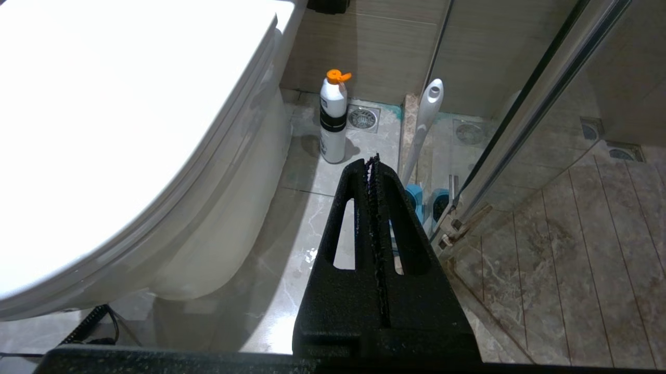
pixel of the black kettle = no black kettle in view
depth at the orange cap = 71.1 centimetres
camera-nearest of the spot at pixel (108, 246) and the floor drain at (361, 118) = the spot at pixel (108, 246)
